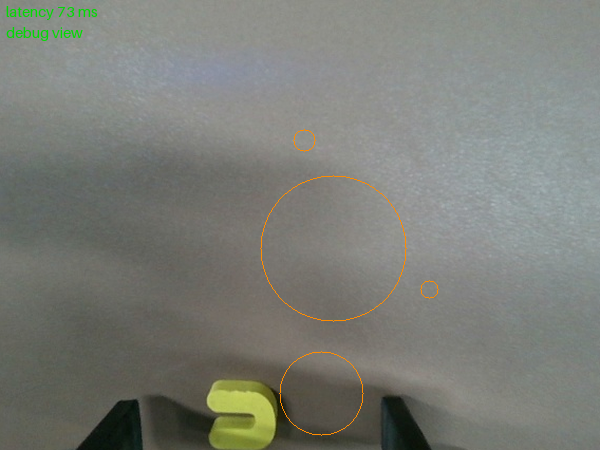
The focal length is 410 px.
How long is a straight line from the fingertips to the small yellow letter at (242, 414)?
approx. 1.9 centimetres
